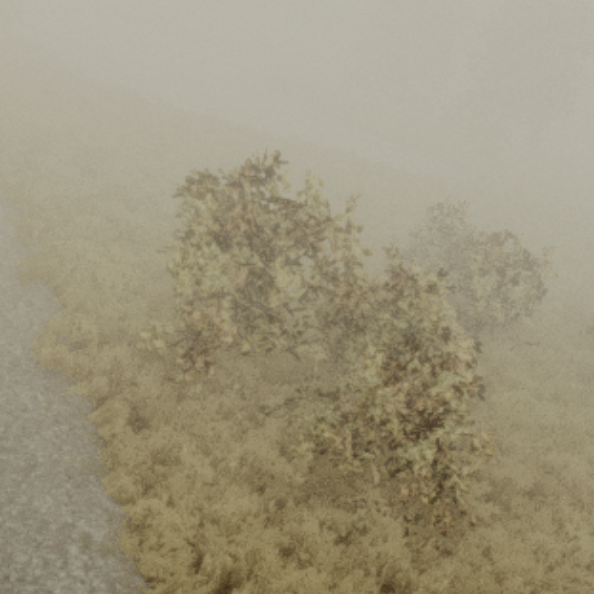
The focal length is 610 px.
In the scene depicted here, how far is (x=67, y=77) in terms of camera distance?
29.0 m

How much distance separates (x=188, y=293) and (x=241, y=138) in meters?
20.8

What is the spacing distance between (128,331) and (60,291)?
150 cm

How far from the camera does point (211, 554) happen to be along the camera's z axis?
6.37 meters

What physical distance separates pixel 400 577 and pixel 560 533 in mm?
2887

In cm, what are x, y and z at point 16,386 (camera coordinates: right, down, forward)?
(-348, 115, 774)

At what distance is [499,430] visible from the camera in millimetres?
10317

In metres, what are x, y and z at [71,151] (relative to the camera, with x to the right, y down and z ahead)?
(-6.15, -3.90, 17.72)

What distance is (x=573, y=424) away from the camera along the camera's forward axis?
33.8 feet

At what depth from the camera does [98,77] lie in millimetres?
34018

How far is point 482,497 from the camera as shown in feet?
28.3

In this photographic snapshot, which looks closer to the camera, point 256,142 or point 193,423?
point 193,423

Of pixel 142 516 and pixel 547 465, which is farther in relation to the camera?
pixel 547 465

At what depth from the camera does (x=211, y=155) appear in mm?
22561

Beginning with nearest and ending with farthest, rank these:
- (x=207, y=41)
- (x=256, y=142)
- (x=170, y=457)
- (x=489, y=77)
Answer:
(x=170, y=457)
(x=256, y=142)
(x=489, y=77)
(x=207, y=41)

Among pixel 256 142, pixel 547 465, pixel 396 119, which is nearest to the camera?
pixel 547 465

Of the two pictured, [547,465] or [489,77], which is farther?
[489,77]
